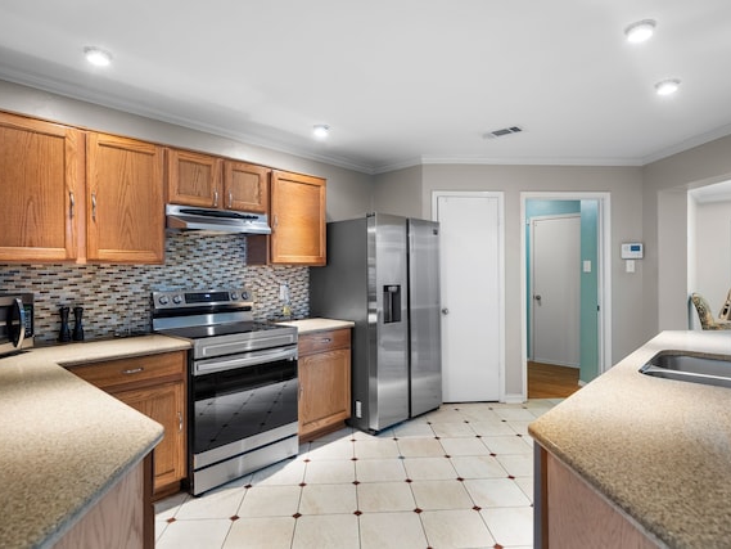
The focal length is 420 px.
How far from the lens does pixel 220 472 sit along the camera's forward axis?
254 centimetres

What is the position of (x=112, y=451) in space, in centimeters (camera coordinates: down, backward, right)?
(41, -96, -58)

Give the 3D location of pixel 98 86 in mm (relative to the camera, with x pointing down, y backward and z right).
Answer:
(-1096, -2466, -1559)

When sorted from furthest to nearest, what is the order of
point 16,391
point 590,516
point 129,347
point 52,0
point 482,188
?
point 482,188 > point 129,347 > point 52,0 > point 16,391 > point 590,516

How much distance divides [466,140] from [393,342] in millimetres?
1816

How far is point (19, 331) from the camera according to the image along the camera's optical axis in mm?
2066

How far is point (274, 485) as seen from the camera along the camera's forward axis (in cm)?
257

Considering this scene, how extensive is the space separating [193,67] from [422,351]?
8.80 feet

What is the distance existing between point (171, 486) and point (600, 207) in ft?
14.0

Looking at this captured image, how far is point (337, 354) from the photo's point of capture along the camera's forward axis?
11.0ft

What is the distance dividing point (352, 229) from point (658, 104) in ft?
7.60

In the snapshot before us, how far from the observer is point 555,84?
247 centimetres

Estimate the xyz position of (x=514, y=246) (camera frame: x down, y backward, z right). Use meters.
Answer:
(-0.27, -3.99, 1.45)

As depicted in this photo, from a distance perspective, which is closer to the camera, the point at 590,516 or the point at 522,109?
the point at 590,516

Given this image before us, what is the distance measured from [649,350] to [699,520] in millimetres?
1642

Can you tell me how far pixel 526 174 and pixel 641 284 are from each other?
154 centimetres

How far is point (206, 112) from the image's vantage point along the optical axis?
2869 mm

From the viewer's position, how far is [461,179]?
13.0 ft

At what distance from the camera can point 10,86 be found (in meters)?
2.29

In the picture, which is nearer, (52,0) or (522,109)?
(52,0)

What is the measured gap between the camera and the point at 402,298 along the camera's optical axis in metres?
3.49

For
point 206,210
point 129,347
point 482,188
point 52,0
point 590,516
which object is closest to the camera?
point 590,516
